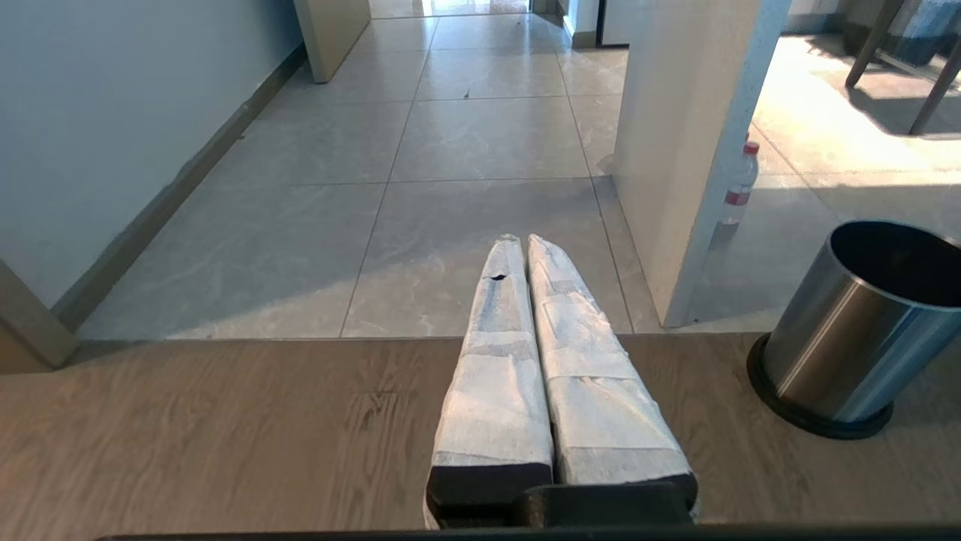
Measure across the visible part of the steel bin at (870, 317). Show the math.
True size ≈ 36.5 cm
Opposite edges: (796, 426), (930, 232)
Size in pixels = √((930 − 796)² + (426 − 232)²) = 236 px
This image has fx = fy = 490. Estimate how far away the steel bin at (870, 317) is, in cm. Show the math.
Depth = focal length × true size ÷ size in pixels = 490 × 36.5 ÷ 236 = 75.8 cm
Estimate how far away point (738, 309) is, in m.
1.044
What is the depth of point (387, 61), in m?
2.299
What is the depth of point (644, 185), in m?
1.120
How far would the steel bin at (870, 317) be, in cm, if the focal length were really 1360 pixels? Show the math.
Depth = focal length × true size ÷ size in pixels = 1360 × 36.5 ÷ 236 = 210.3 cm
